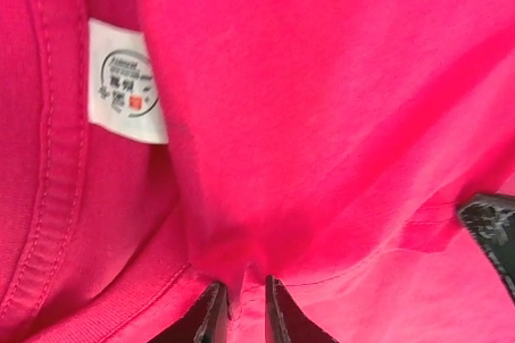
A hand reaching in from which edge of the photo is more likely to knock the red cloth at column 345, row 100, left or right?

right

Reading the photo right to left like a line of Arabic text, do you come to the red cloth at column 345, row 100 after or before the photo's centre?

before

